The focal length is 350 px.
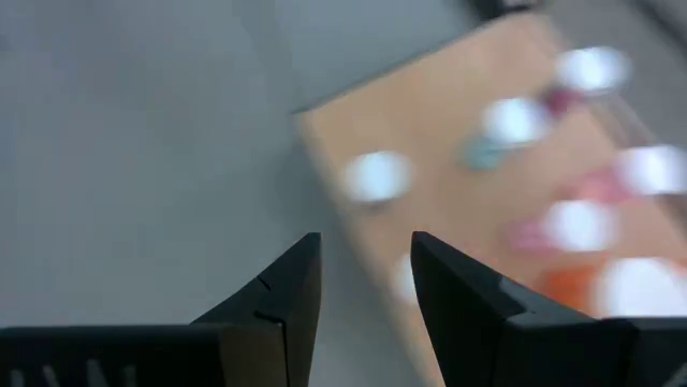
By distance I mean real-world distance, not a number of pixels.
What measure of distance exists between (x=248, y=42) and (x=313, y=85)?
0.254 feet

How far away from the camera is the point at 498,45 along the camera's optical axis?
263mm

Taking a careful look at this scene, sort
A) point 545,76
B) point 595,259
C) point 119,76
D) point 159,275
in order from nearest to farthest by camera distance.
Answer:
1. point 595,259
2. point 545,76
3. point 159,275
4. point 119,76

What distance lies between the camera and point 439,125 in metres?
0.252

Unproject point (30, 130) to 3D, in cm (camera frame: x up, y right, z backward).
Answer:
(5.7, -28.6, -31.7)

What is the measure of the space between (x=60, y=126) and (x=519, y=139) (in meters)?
0.377

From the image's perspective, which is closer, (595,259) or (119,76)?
(595,259)

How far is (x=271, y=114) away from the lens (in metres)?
0.311

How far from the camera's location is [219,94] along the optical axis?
31.7 centimetres

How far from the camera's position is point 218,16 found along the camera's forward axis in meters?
0.334

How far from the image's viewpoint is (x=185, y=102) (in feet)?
1.039

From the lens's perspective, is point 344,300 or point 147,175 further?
point 147,175

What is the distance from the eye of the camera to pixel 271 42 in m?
0.326

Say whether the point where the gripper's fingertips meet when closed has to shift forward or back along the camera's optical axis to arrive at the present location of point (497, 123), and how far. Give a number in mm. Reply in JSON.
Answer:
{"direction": "forward", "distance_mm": 76}

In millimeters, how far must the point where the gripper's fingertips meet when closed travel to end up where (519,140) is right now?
122

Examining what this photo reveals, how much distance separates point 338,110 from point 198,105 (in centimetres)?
14.1

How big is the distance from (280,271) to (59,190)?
32.6cm

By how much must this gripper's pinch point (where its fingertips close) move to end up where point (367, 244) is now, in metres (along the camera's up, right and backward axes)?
(-0.016, 0.006, -0.127)

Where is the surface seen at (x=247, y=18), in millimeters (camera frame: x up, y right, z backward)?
(166, -91, -332)

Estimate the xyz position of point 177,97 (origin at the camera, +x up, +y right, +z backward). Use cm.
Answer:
(8.8, -15.1, -31.8)

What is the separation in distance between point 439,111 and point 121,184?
0.272 meters

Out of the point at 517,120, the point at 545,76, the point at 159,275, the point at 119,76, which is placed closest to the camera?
the point at 517,120

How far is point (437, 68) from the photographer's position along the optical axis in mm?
262

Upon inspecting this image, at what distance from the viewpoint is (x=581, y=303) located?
20.7 cm

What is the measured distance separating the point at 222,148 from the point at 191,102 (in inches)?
2.17

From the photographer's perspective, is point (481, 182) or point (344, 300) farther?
point (344, 300)

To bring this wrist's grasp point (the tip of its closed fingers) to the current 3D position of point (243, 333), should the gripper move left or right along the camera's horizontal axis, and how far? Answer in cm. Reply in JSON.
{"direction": "left", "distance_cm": 2.2}
